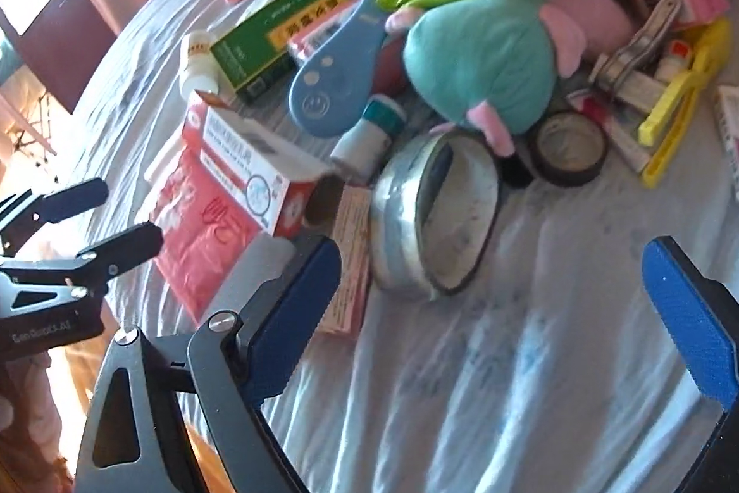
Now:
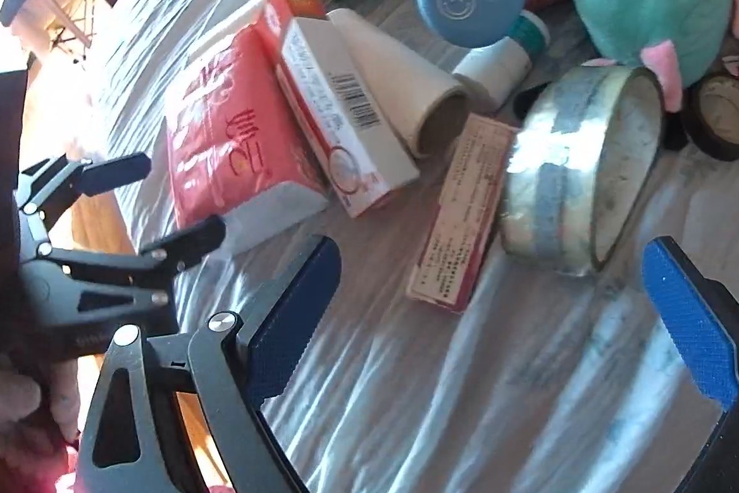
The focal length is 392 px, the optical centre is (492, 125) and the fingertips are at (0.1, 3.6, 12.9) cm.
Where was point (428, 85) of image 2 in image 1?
[308, 172]
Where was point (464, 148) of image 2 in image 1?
[342, 213]
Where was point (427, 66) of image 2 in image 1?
[306, 157]
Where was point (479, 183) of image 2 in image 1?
[355, 238]
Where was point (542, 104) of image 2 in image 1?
[387, 171]
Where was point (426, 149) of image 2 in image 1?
[315, 220]
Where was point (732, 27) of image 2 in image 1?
[558, 69]
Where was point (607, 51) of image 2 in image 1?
[447, 117]
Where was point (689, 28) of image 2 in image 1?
[501, 85]
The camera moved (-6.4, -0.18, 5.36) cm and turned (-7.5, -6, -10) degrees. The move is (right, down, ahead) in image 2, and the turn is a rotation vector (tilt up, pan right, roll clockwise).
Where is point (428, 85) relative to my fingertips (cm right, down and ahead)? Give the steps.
Match in image 1: (308, 172)
Lens distortion: too large to triangulate
Depth ≈ 19.5 cm
Right of the camera = (x - centre x) · depth / focal length = (428 - 492) · 19.5 / 392 = -3.2 cm
Down from the camera = (y - centre y) · depth / focal length = (85 - 125) · 19.5 / 392 = -2.0 cm
From the fingertips = (right, down, depth) - fingertips = (-3.2, -2.0, 19.5) - (0.1, 3.6, 12.9) = (-3.3, -5.6, 6.6) cm
Between the fingers? no
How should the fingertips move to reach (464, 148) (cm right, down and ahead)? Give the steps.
Match in image 1: (342, 213)
Lens distortion: too large to triangulate
Depth ≈ 20.2 cm
Right of the camera = (x - centre x) · depth / focal length = (464 - 492) · 20.2 / 392 = -1.4 cm
Down from the camera = (y - centre y) · depth / focal length = (148 - 125) · 20.2 / 392 = 1.2 cm
From the fingertips = (right, down, depth) - fingertips = (-1.4, 1.2, 20.2) - (0.1, 3.6, 12.9) = (-1.5, -2.4, 7.3) cm
Between the fingers? no
